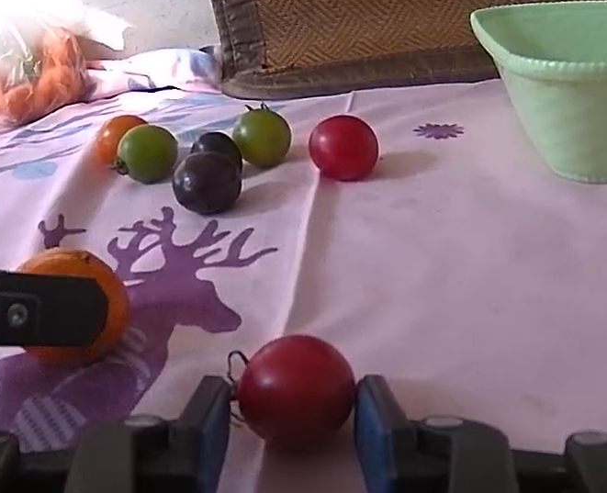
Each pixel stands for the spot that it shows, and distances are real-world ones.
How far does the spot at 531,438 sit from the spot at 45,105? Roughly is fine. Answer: 0.49 m
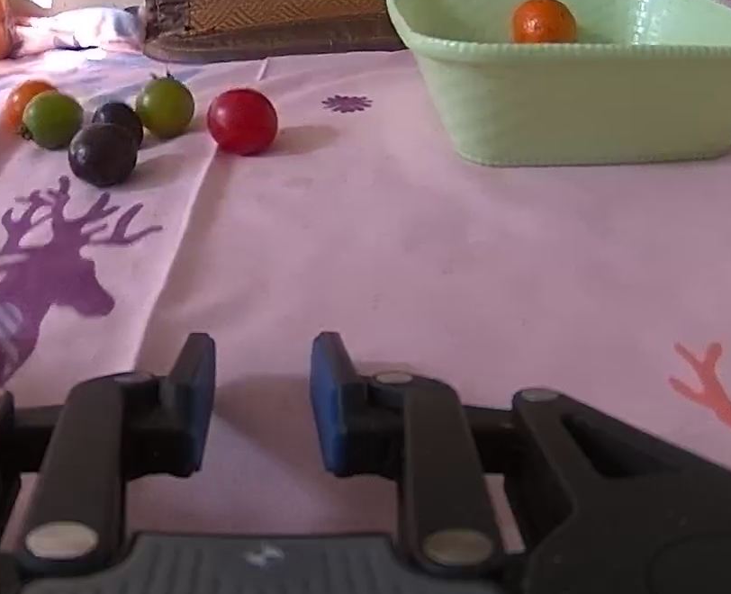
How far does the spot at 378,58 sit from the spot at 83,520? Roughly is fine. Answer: 0.37 m
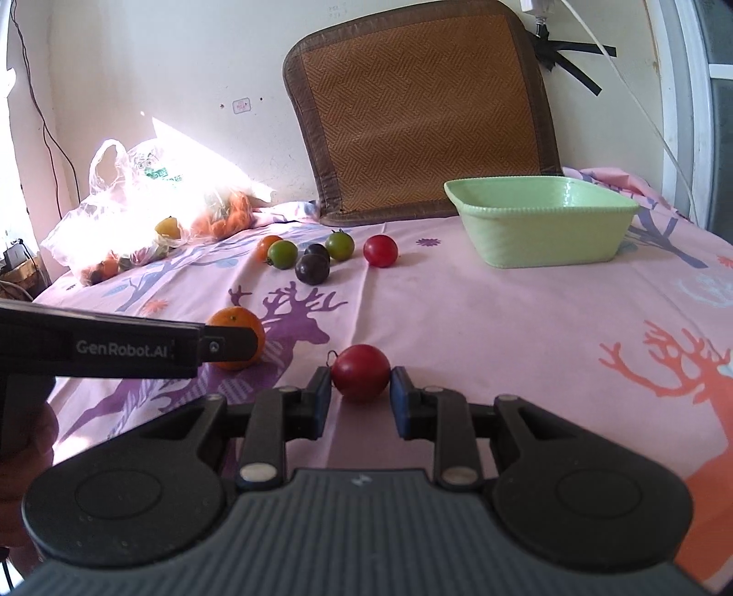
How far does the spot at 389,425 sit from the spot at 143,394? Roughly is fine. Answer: 0.16 m
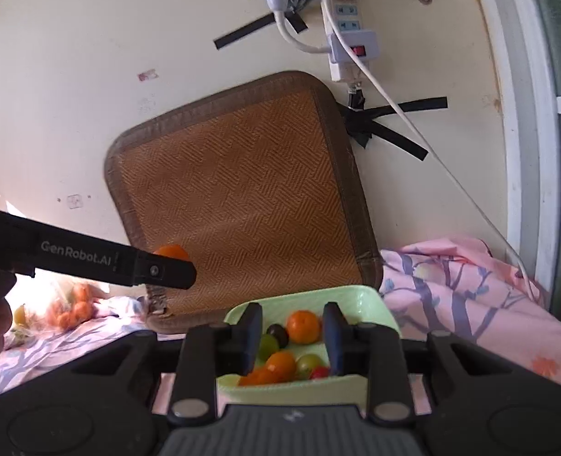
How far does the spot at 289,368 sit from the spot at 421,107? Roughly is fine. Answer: 0.41 m
